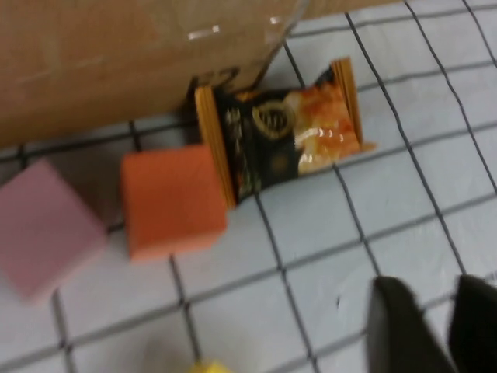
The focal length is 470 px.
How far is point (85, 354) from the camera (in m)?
0.19
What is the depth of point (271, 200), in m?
0.24
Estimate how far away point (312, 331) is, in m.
0.22
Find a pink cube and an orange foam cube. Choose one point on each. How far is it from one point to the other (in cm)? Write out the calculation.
Pink cube: at (43, 228), depth ≈ 17.9 cm
Orange foam cube: at (172, 199), depth ≈ 19.6 cm
Gap across the image ≈ 4.8 cm
Depth gap = 19.6 - 17.9 = 1.7 cm
Distance = √(gap across the image² + depth gap²) = √(4.8² + 1.7²) = 5.1 cm
